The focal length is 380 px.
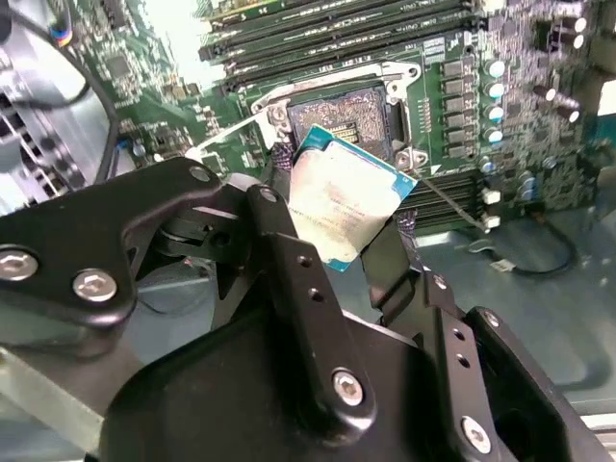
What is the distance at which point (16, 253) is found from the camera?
0.059 meters

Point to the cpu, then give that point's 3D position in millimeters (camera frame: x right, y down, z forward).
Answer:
(346, 204), at (15, -9, 145)

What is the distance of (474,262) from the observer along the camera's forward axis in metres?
0.257

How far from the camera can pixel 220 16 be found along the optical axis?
207 millimetres

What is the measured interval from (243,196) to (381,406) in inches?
2.70

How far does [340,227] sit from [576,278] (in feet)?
0.538

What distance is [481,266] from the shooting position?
0.828 ft

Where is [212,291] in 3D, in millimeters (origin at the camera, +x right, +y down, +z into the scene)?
(-74, 49, 299)

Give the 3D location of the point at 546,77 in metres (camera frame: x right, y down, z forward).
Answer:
(0.139, -0.088, 0.219)

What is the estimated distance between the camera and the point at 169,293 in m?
0.308

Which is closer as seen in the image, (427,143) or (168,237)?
(168,237)

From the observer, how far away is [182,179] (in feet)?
0.319

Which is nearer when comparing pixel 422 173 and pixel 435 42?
pixel 435 42

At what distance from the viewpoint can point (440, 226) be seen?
0.913 ft

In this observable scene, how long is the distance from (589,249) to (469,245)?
69 millimetres

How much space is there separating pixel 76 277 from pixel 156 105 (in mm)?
206

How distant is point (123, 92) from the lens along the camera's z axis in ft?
0.770

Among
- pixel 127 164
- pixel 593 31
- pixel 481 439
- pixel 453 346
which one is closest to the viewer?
pixel 481 439
